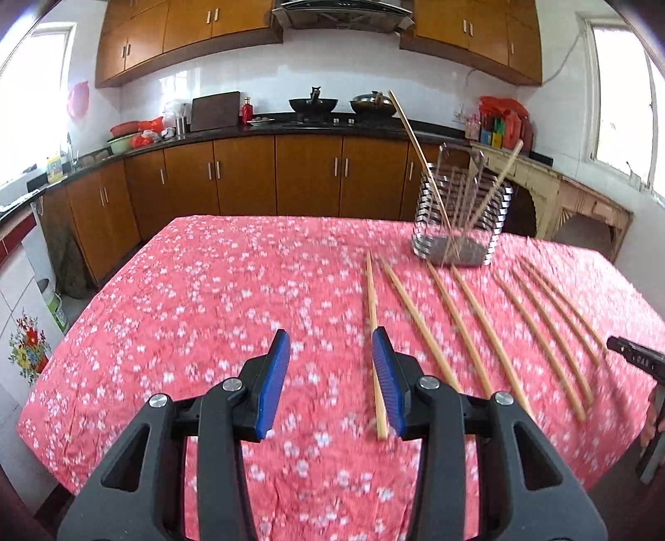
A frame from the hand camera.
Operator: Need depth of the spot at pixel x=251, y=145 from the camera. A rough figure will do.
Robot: It's about 128 centimetres away.
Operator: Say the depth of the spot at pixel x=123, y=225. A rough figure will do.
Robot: Depth: 136 centimetres.
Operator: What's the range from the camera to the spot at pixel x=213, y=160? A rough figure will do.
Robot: Approximately 131 centimetres.
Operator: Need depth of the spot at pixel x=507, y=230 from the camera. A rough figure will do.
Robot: I'd say 108 centimetres.
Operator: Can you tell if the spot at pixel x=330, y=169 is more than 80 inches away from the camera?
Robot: Nope.
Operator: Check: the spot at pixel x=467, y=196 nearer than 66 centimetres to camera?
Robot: Yep.
